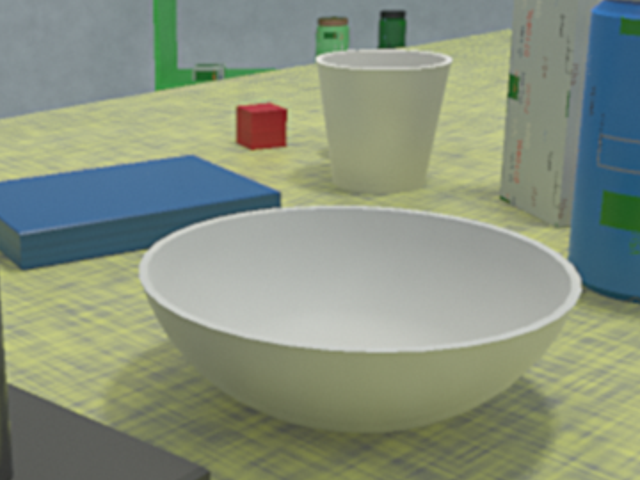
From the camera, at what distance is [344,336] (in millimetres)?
456

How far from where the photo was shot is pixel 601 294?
523 millimetres

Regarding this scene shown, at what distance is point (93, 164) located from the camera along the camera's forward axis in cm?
75.1

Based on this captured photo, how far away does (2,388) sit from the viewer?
1.001 ft

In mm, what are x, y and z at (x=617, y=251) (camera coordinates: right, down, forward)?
(130, 5, 508)

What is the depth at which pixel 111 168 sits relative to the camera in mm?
657

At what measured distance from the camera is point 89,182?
0.624 m

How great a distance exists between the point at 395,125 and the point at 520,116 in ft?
0.233

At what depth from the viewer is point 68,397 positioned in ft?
1.324

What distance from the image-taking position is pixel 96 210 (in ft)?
1.865

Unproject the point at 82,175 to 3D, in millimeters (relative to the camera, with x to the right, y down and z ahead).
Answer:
(-142, -39, 639)

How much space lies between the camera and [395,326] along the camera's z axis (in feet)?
1.504

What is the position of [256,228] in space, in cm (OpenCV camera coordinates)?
(-2.7, -0.5, 46.6)
